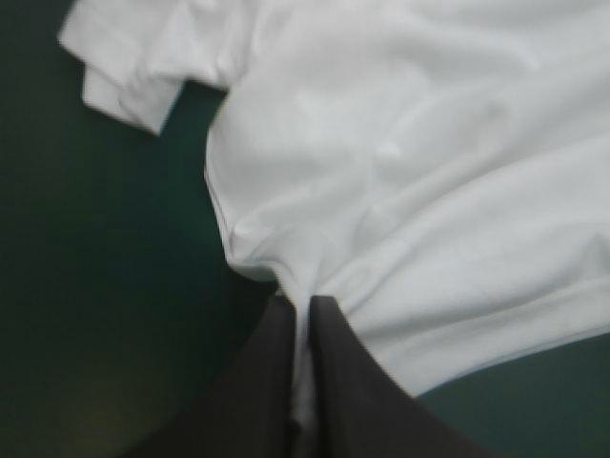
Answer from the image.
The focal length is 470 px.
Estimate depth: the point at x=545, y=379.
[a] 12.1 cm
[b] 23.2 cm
b
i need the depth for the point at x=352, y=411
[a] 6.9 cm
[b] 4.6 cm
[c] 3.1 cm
a
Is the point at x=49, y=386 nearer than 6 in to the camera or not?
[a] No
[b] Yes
a
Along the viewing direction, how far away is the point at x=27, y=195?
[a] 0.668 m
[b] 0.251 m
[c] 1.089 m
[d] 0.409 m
b
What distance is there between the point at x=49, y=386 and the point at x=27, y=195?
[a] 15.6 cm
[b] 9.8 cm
b
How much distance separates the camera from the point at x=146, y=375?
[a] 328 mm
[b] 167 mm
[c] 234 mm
c
